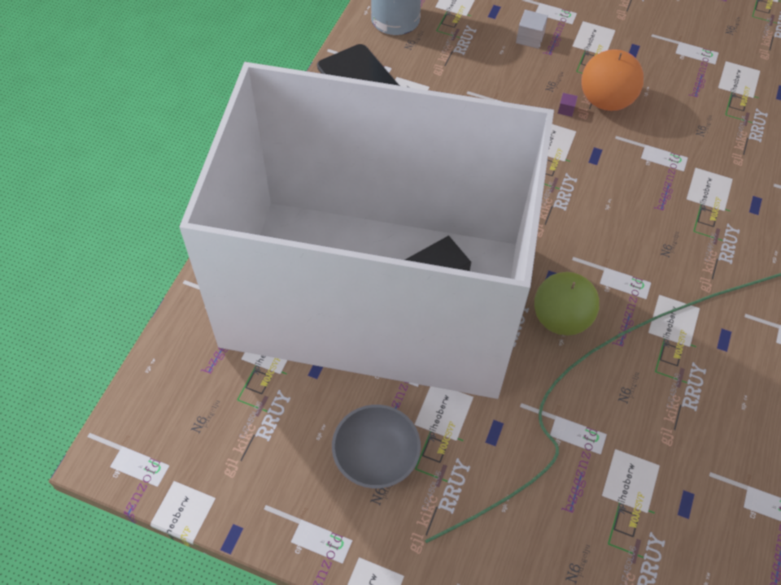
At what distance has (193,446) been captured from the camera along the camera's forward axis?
0.884m

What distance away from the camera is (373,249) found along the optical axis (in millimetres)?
1007

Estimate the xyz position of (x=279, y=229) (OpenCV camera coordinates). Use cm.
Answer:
(-12.8, -7.3, 102.0)

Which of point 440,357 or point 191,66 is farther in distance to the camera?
point 191,66

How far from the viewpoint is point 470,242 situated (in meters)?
1.014

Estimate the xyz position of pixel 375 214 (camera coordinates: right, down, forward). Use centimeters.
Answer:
(-1.7, -8.9, 101.9)

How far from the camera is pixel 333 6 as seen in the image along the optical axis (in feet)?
7.295

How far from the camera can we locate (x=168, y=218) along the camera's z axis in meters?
1.876

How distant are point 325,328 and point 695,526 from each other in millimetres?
404

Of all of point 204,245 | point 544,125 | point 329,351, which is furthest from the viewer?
point 329,351

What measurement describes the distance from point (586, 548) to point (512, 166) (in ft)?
1.252

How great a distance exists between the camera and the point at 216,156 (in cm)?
80.5

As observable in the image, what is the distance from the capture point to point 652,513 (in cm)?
85.6

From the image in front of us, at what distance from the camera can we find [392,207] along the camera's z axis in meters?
1.000

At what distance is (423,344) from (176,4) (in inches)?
65.83

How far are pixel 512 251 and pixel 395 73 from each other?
1.018 feet

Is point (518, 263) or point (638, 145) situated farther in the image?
point (638, 145)

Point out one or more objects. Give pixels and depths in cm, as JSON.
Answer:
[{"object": "bowl", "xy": [376, 446], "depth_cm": 88.3}]
